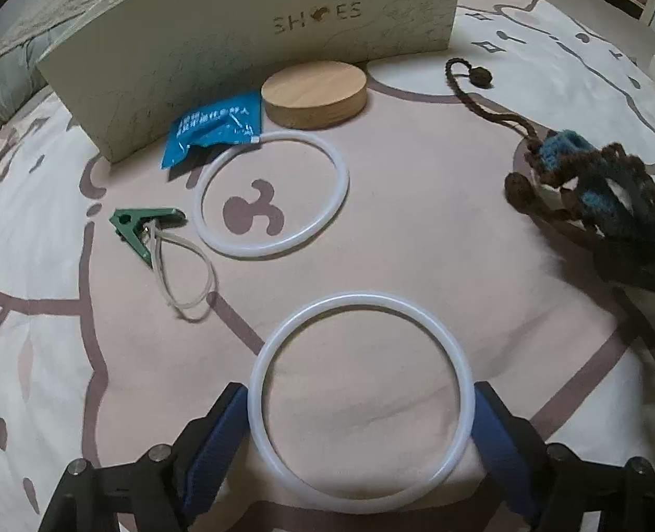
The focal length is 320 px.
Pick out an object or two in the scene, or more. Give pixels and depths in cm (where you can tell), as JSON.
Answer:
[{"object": "white ring", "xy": [359, 302]}, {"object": "open cream shoebox", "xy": [254, 49], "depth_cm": 17.7}, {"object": "round wooden disc", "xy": [314, 91], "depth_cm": 17.0}, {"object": "blue packet", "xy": [215, 128], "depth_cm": 17.1}, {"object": "green clip", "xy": [142, 227], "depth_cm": 15.0}, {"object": "patterned bed sheet", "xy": [411, 237], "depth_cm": 13.4}]

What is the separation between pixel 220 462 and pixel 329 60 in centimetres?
23.2

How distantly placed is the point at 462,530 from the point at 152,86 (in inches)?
11.14

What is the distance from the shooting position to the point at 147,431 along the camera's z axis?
0.350 ft

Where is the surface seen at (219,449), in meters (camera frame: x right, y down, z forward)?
(-0.033, 0.053, 0.080)

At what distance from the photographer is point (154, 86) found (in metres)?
0.17

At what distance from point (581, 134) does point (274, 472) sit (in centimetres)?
26.7

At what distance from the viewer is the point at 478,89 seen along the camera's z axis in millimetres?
184

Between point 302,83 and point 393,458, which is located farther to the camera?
point 302,83

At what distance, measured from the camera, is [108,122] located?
0.17 meters

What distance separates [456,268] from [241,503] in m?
0.13

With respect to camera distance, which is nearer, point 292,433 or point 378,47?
point 292,433

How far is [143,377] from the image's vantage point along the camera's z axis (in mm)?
118

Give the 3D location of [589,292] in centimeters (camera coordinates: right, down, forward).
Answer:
(12.0, 0.9, 11.1)

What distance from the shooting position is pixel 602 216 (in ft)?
0.27

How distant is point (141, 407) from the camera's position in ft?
0.37

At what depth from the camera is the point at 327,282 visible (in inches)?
5.06

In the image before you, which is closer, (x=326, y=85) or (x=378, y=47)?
(x=326, y=85)
